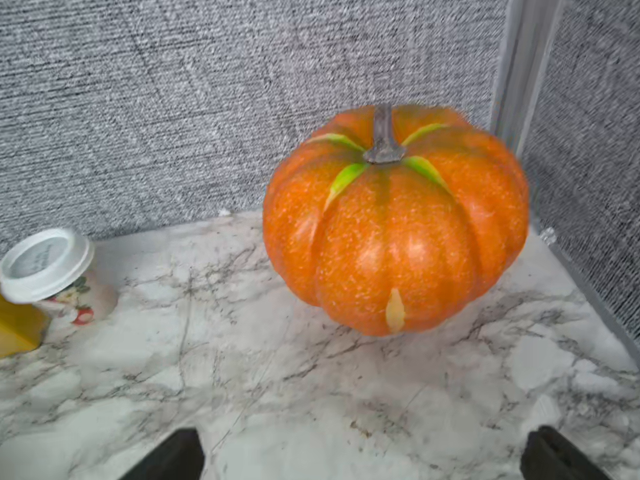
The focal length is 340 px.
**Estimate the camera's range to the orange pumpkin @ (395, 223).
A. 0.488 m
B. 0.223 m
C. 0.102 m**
B

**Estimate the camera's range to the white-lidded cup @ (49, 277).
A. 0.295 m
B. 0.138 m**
A

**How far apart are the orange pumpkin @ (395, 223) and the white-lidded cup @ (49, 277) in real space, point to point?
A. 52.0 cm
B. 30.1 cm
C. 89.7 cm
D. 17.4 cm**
B

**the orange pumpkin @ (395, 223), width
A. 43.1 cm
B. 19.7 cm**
B

